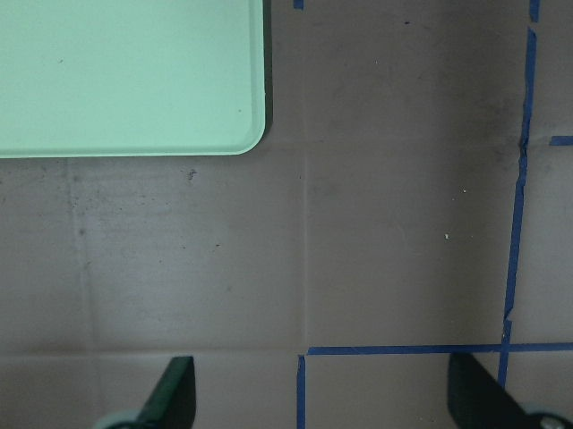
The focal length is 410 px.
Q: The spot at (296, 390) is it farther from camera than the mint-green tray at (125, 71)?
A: Yes
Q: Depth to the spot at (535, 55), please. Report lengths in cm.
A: 42.1 centimetres
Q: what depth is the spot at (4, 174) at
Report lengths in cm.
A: 44.0 centimetres
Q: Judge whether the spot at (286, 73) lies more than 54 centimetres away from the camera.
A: No
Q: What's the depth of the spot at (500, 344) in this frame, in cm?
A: 48.0 centimetres
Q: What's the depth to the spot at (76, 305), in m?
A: 0.468 metres
